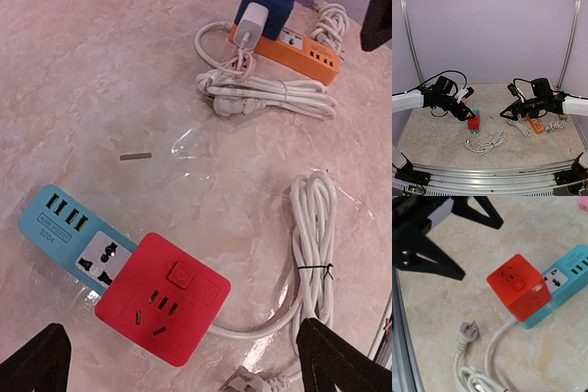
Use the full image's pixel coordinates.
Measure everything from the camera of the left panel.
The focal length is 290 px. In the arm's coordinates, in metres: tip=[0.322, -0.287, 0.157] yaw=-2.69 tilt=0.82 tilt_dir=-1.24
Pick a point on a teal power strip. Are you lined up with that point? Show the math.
Teal power strip: pixel (65, 225)
Going straight down, the gripper lands at: (169, 326)
Error right in the picture ~ -0.076 m
Error up in the picture ~ 0.070 m
Picture right, in the arm's axes = (cos(yaw), sin(yaw)) = (cos(-2.69), sin(-2.69)) = (-0.900, -0.436)
Picture up, in the arm's axes = (-sin(yaw), cos(yaw)) = (0.436, -0.900)
Move = error right * picture right + error up * picture up = -0.076 * (-0.900, -0.436) + 0.070 * (0.436, -0.900) = (0.099, -0.030) m
New position = tip + move = (0.322, -0.287) + (0.099, -0.030) = (0.421, -0.317) m
Length of the move = sqrt(0.099**2 + (-0.030)**2) = 0.103 m
Lined up (within 0.02 m)? 0.103 >= 0.02, so no
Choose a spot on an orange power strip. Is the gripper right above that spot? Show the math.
Orange power strip: pixel (300, 48)
Going straight down, the gripper lands at: (169, 326)
Error right in the picture ~ 0.183 m
Error up in the picture ~ 0.310 m
Picture right, in the arm's axes = (cos(yaw), sin(yaw)) = (cos(-2.69), sin(-2.69)) = (-0.900, -0.436)
Picture up, in the arm's axes = (-sin(yaw), cos(yaw)) = (0.436, -0.900)
Move = error right * picture right + error up * picture up = 0.183 * (-0.900, -0.436) + 0.310 * (0.436, -0.900) = (-0.030, -0.359) m
New position = tip + move = (0.322, -0.287) + (-0.030, -0.359) = (0.292, -0.646) m
Length of the move = sqrt((-0.030)**2 + (-0.359)**2) = 0.360 m
Lined up (within 0.02 m)? 0.360 >= 0.02, so no
